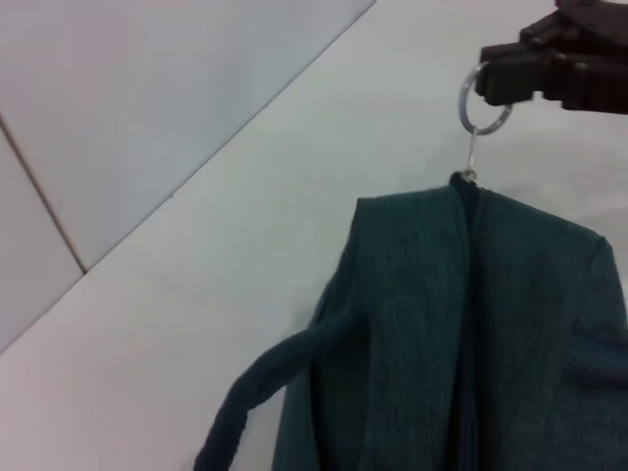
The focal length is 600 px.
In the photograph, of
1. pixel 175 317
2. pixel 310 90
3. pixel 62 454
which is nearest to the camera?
pixel 62 454

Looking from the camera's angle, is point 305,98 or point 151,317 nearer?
point 151,317

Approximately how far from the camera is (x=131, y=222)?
1.518 ft

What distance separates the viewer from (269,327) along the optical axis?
411 mm

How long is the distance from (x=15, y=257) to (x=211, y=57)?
0.666 ft

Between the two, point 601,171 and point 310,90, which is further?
point 310,90

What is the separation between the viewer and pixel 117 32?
14.68 inches

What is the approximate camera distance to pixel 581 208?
1.534 feet

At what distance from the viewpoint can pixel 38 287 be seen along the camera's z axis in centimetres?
41.0

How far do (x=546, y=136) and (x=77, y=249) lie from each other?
1.286 feet

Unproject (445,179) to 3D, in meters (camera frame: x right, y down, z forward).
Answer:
(0.113, -0.049, 0.492)

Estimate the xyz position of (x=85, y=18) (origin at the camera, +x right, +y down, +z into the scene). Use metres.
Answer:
(-0.129, -0.128, 0.350)

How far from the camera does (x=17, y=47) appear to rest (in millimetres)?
321

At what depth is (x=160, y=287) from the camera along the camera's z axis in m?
0.44

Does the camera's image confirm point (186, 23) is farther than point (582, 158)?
No

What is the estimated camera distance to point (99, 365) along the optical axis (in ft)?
1.31

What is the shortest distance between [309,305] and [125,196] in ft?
0.52

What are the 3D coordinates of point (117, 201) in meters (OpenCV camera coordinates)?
(-0.140, -0.027, 0.439)

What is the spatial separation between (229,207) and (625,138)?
34.2cm

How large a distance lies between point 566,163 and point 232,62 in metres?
0.29

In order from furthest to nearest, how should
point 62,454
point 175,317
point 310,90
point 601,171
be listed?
point 310,90, point 601,171, point 175,317, point 62,454

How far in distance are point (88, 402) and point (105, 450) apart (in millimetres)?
35

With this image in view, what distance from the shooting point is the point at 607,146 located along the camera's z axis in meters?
0.51
